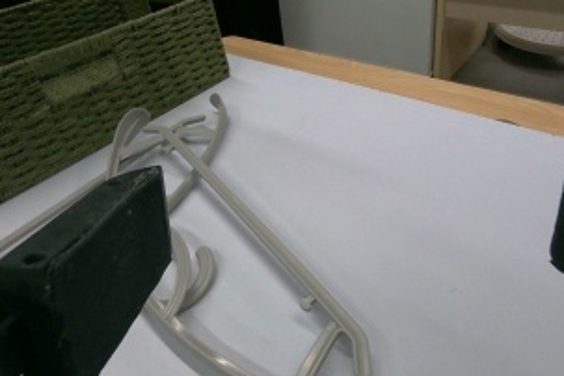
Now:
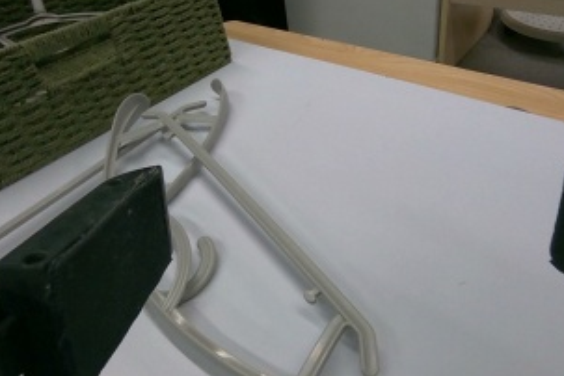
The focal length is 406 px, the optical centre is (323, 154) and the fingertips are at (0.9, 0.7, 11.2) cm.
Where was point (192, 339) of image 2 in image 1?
[191, 346]
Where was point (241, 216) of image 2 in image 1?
[238, 227]
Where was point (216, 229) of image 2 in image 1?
[215, 240]
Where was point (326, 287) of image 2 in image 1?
[321, 295]
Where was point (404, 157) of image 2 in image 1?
[398, 169]
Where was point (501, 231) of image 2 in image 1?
[492, 240]
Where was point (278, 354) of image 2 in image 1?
[274, 360]
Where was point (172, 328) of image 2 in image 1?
[171, 336]
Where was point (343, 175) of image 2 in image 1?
[338, 187]
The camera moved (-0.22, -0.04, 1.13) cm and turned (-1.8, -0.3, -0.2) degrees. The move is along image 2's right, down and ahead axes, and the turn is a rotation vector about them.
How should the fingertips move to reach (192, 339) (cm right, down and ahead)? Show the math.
In image 1: (191, 346)
Lens distortion: small
Without the rotation = (191, 346) rotated by (1.8, 0.3, 0.2) degrees = (195, 330)
Shift in y = 330 − 339 = -9 px, too small to triangulate
Estimated depth ≈ 25.7 cm
Right of the camera = (x − centre x) × depth / focal length = (192 − 323) × 25.7 / 406 = -8.3 cm
Down from the camera = (y − centre y) × depth / focal length = (339 − 154) × 25.7 / 406 = 11.7 cm
From the fingertips = (right, down, depth) − fingertips = (-8.3, 11.7, 25.7) − (0.9, 0.7, 11.2) = (-9.2, 11.0, 14.5) cm
Would closing now pinch that exact spot? no
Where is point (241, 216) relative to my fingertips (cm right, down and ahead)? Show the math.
In image 1: (238, 227)
Lens distortion: small
Without the rotation = (238, 227) rotated by (1.8, 0.3, 0.2) degrees = (240, 214)
Shift in y = 214 − 216 = -2 px, too small to triangulate
Estimated depth ≈ 33.7 cm
Right of the camera = (x − centre x) × depth / focal length = (241 − 323) × 33.7 / 406 = -6.8 cm
Down from the camera = (y − centre y) × depth / focal length = (216 − 154) × 33.7 / 406 = 5.1 cm
From the fingertips = (right, down, depth) − fingertips = (-6.8, 5.1, 33.7) − (0.9, 0.7, 11.2) = (-7.7, 4.4, 22.5) cm
Would closing now pinch that exact spot? no
